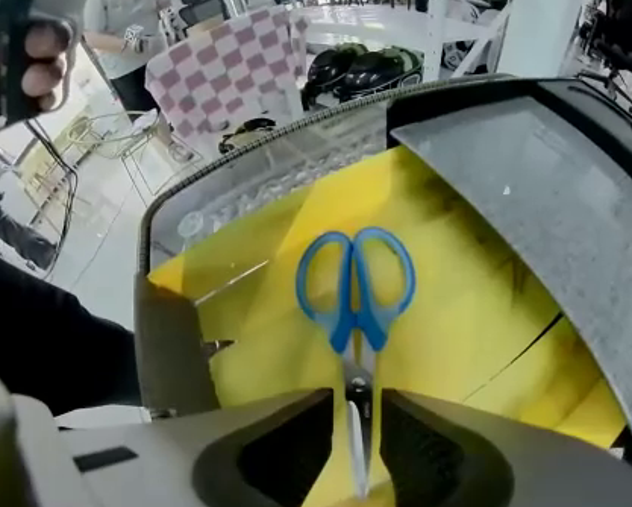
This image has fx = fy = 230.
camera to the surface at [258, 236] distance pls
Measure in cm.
About 15 cm from the camera.
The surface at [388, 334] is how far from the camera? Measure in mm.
114 mm.
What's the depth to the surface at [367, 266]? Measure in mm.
About 134 mm.
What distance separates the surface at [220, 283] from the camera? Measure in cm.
Around 16 cm.
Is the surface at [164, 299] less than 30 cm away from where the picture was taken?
Yes
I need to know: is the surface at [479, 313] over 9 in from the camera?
No
